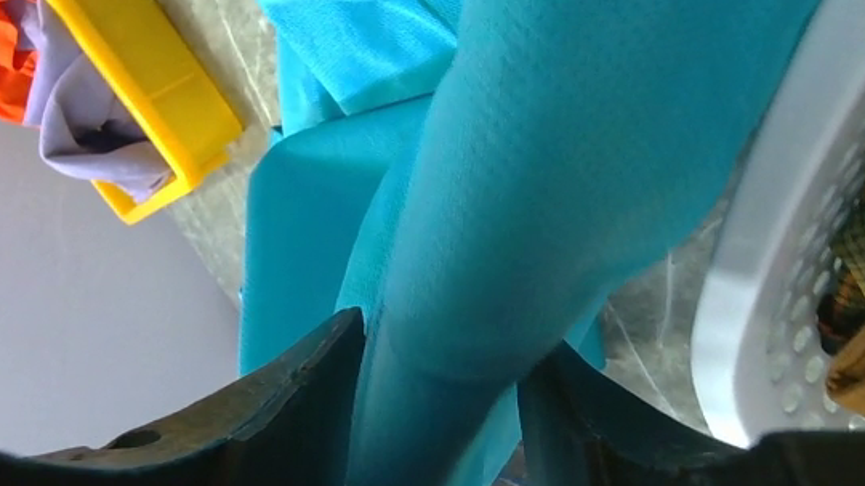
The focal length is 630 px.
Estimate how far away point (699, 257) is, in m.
0.258
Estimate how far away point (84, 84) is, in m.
0.398
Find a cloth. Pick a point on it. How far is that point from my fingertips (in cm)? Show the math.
Where the fingertips would meet: at (436, 321), depth ~ 14.9 cm
Cloth: at (92, 141), depth ~ 42.7 cm
Ahead = object depth - fingertip depth = 42.7 - 14.9 = 27.8 cm
Right of the fingertips ~ -24.6 cm
Down from the fingertips ~ -8.8 cm
Total distance = sqrt(ahead**2 + right**2 + down**2) = sqrt(27.8**2 + (-24.6)**2 + (-8.8)**2) = 38.2 cm
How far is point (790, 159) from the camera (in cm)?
11.4
